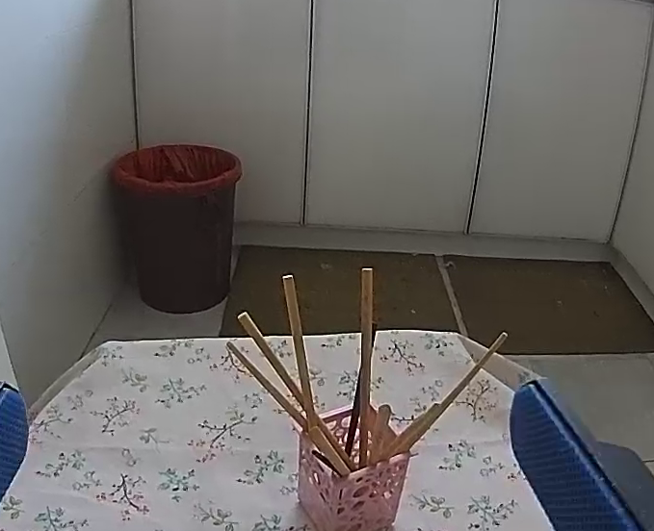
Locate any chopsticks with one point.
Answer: x=368, y=364
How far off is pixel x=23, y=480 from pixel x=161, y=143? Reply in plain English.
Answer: It's about 0.97 metres.
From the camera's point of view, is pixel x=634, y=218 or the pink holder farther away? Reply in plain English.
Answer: Pixel x=634, y=218 is more distant.
